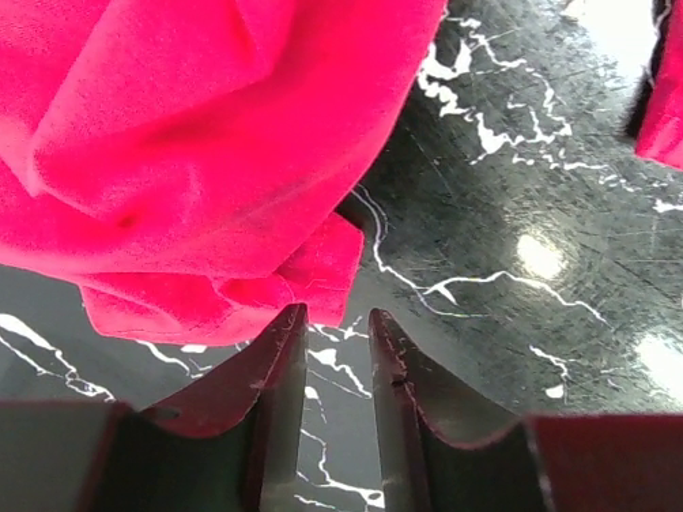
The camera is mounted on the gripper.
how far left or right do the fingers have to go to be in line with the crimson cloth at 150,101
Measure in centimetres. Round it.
4 cm to the left, roughly.
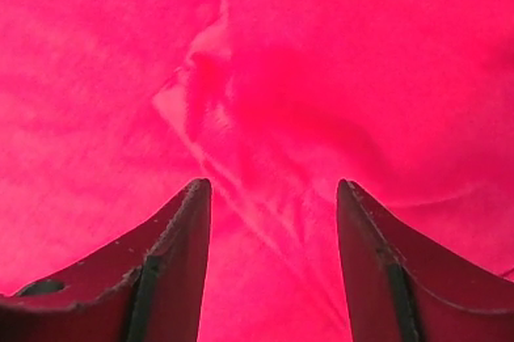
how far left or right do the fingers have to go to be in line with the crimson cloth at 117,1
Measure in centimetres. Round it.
6 cm to the left, roughly.
